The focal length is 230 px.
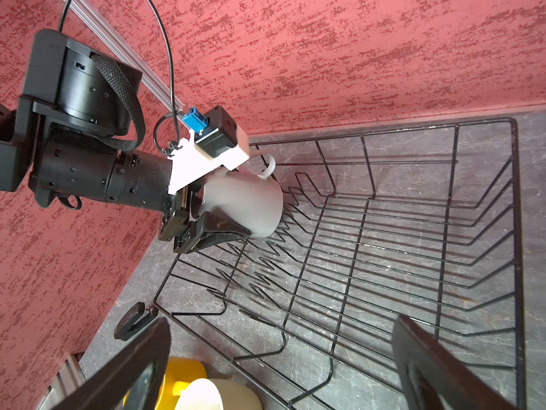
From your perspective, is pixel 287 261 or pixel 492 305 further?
pixel 287 261

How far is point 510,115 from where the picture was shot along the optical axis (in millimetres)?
354

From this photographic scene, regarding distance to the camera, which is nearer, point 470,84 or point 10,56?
point 470,84

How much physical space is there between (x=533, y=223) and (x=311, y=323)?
31.5cm

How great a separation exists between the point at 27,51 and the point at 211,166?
652 millimetres

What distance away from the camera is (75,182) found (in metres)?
0.207

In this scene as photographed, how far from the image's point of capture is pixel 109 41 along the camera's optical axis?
62.2 cm

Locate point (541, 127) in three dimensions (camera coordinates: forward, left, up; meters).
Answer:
(0.325, -0.395, 0.105)

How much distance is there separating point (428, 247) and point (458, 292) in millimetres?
62

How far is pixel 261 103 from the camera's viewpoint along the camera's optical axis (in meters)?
0.619

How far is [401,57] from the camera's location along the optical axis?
15.01 inches

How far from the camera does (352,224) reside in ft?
1.205

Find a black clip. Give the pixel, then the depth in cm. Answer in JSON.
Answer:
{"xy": [132, 320], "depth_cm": 52.8}

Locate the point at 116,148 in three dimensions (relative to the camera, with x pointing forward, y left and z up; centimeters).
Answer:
(22.2, 14.9, 5.1)

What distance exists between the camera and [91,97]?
0.626 feet

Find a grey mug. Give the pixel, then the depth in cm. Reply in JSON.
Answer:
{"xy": [245, 202], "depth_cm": 28.2}

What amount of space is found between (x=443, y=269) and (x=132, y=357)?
360 millimetres

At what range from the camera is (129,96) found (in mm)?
197

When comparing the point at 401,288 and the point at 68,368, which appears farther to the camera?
the point at 68,368
